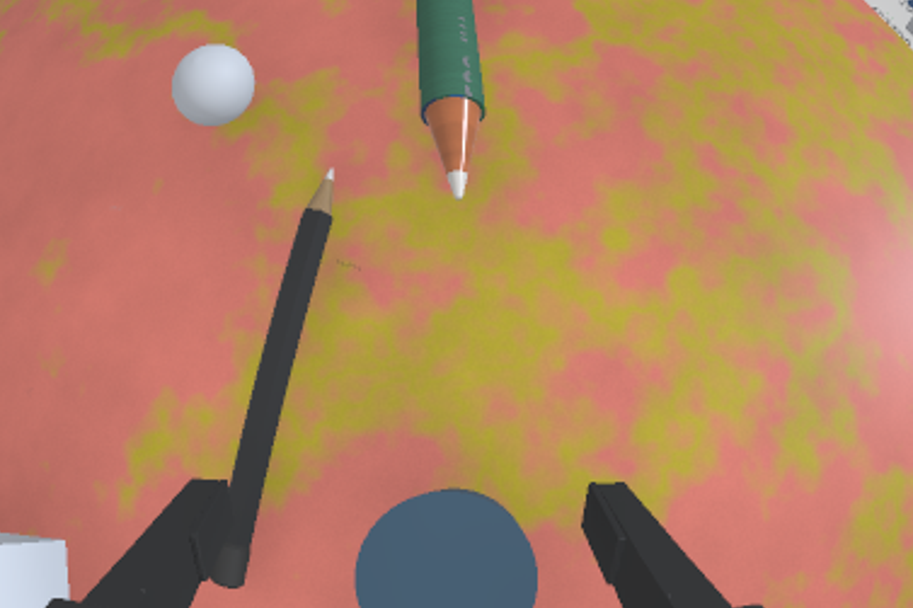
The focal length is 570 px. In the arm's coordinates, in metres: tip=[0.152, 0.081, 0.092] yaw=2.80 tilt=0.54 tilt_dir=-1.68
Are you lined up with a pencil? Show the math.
Pencil: pixel (272, 383)
Spot straight below the gripper: (421, 502)
Error right in the picture ≈ -0.038 m
Error up in the picture ≈ 0.029 m
Picture right, in the arm's axes = (cos(yaw), sin(yaw)) = (cos(2.80), sin(2.80)) = (-0.942, 0.335)
Picture up, in the arm's axes = (-sin(yaw), cos(yaw)) = (-0.335, -0.942)
Move = error right · picture right + error up · picture up = -0.038 · (-0.942, 0.335) + 0.029 · (-0.335, -0.942) = (0.026, -0.040) m
Goal = tip + move = (0.152, 0.081) + (0.026, -0.040) = (0.178, 0.041) m
Distance to move = √(0.026² + (-0.040)²) = 0.048 m
Lined up (within 0.02 m)? 0.048 ≥ 0.02, so no
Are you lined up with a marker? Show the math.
Marker: pixel (446, 37)
Spot straight below the gripper: (421, 502)
Error right in the picture ≈ 0.009 m
Error up in the picture ≈ 0.130 m
Picture right, in the arm's axes = (cos(yaw), sin(yaw)) = (cos(2.80), sin(2.80)) = (-0.942, 0.335)
Picture up, in the arm's axes = (-sin(yaw), cos(yaw)) = (-0.335, -0.942)
Move = error right · picture right + error up · picture up = 0.009 · (-0.942, 0.335) + 0.130 · (-0.335, -0.942) = (-0.052, -0.119) m
Goal = tip + move = (0.152, 0.081) + (-0.052, -0.119) = (0.100, -0.038) m
Distance to move = √((-0.052)² + (-0.119)²) = 0.130 m
Lined up (within 0.02 m)? 0.130 ≥ 0.02, so no
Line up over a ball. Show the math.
Ball: pixel (214, 85)
Spot straight below the gripper: (421, 502)
Error right in the picture ≈ -0.061 m
Error up in the picture ≈ 0.118 m
Picture right, in the arm's axes = (cos(yaw), sin(yaw)) = (cos(2.80), sin(2.80)) = (-0.942, 0.335)
Picture up, in the arm's axes = (-sin(yaw), cos(yaw)) = (-0.335, -0.942)
Move = error right · picture right + error up · picture up = -0.061 · (-0.942, 0.335) + 0.118 · (-0.335, -0.942) = (0.018, -0.132) m
Goal = tip + move = (0.152, 0.081) + (0.018, -0.132) = (0.170, -0.051) m
Distance to move = √(0.018² + (-0.132)²) = 0.133 m
Lined up before moving (within 0.02 m)? 0.133 ≥ 0.02, so no
